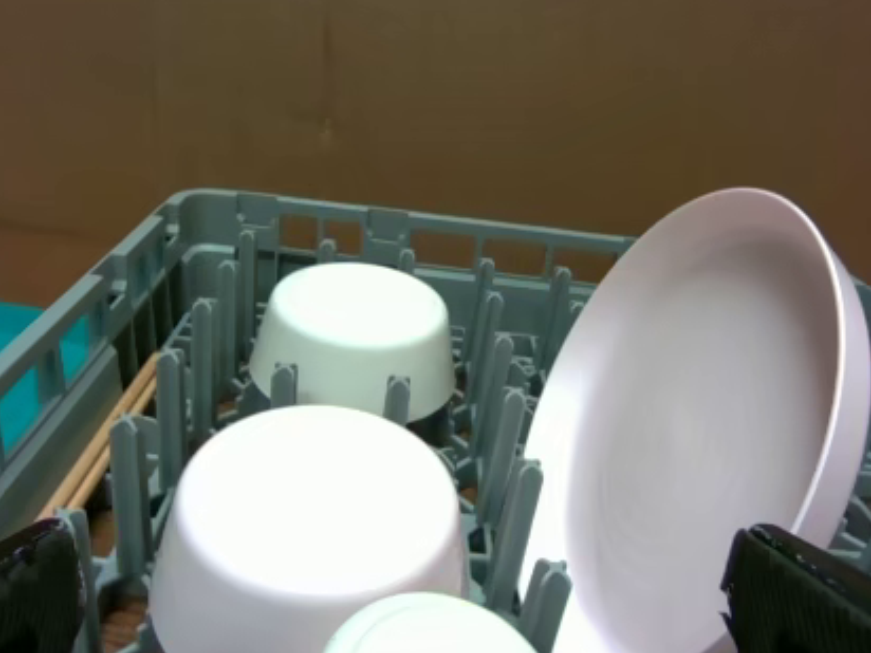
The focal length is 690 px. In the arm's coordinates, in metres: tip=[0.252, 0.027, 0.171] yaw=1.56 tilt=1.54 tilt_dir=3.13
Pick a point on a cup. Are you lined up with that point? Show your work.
Cup: at (313, 525)
Going straight down, the gripper lands: below the picture
Error right in the picture: about -0.019 m
Error up in the picture: about 0.099 m
Picture right, in the arm's axes = (cos(yaw), sin(yaw)) = (cos(1.56), sin(1.56)) = (0.011, 1.000)
Picture up, in the arm's axes = (-sin(yaw), cos(yaw)) = (-1.000, 0.011)
Move = error right * picture right + error up * picture up = -0.019 * (0.011, 1.000) + 0.099 * (-1.000, 0.011) = (-0.099, -0.018) m
Goal = tip + move = (0.252, 0.027) + (-0.099, -0.018) = (0.153, 0.009) m
Length of the move = sqrt((-0.099)^2 + (-0.018)^2) = 0.101 m
Lined up (within 0.02 m)? 0.101 >= 0.02, so no
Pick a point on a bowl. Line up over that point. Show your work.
Bowl: at (356, 318)
Going straight down, the gripper lands: below the picture
Error right in the picture: about -0.016 m
Error up in the picture: about 0.248 m
Picture right, in the arm's axes = (cos(yaw), sin(yaw)) = (cos(1.56), sin(1.56)) = (0.011, 1.000)
Picture up, in the arm's axes = (-sin(yaw), cos(yaw)) = (-1.000, 0.011)
Move = error right * picture right + error up * picture up = -0.016 * (0.011, 1.000) + 0.248 * (-1.000, 0.011) = (-0.248, -0.013) m
Goal = tip + move = (0.252, 0.027) + (-0.248, -0.013) = (0.004, 0.014) m
Length of the move = sqrt((-0.248)^2 + (-0.013)^2) = 0.248 m
Lined up before the move (within 0.02 m)? 0.248 >= 0.02, so no
